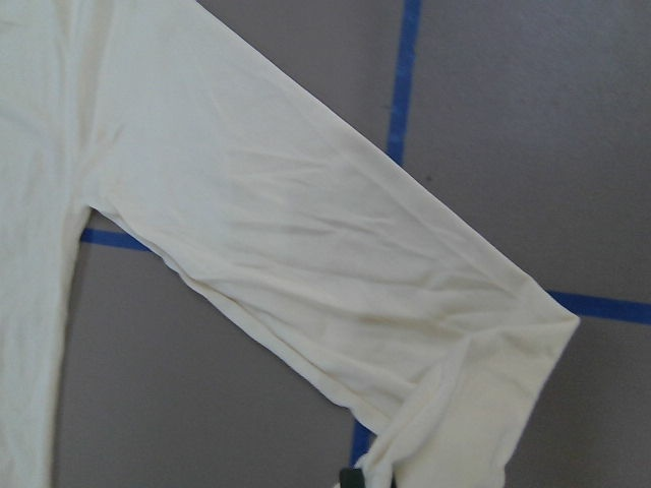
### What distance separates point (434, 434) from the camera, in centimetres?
19.6 cm

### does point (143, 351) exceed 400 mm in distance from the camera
no

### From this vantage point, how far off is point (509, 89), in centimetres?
25.2 cm

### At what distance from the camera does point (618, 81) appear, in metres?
0.237 m

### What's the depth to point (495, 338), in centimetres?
22.5 cm

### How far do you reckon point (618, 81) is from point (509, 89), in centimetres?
5.2 cm

